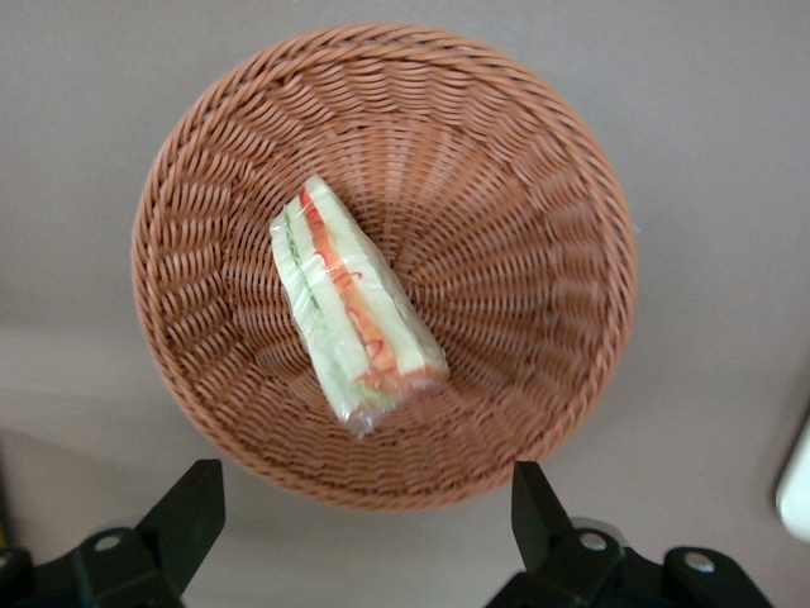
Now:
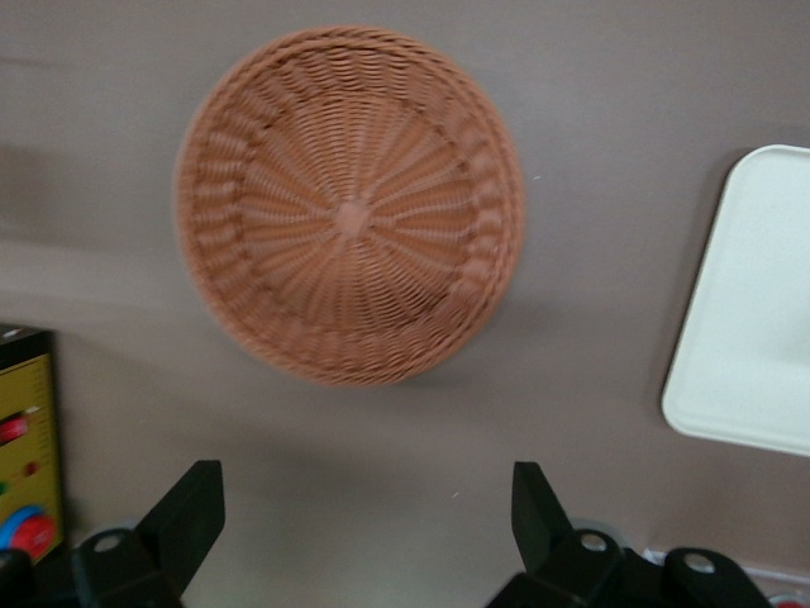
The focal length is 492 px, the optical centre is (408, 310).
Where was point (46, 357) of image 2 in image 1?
out of view
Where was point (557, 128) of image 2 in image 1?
[669, 162]
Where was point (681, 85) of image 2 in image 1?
out of view
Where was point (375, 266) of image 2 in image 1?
hidden
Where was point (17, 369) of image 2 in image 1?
out of view
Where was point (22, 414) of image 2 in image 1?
out of view
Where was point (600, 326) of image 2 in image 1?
[708, 414]
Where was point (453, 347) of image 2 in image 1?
hidden
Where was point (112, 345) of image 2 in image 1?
[70, 443]
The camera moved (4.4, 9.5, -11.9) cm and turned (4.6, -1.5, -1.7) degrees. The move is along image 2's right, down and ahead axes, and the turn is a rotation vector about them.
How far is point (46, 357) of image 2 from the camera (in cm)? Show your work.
In image 1: out of view, so can't triangulate
Depth by eye ≈ 51.0 cm
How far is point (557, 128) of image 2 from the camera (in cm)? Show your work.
In image 1: (669, 162)
Lens distortion: small
Without the rotation = (669, 162) rotated by (-4.6, 1.5, 1.7) degrees = (684, 210)
Shift in x = 684 − 557 = 127 px
Pixels from centre = 684 − 408 = 276 px
Depth = (focal length × move right − pixels from centre × move ahead) / shift = (492 × 4.4 − 276 × (-11.9)) / 127 = (2164.8 − (-3284.4)) / 127 = 5449.2 / 127 = 42.9 cm
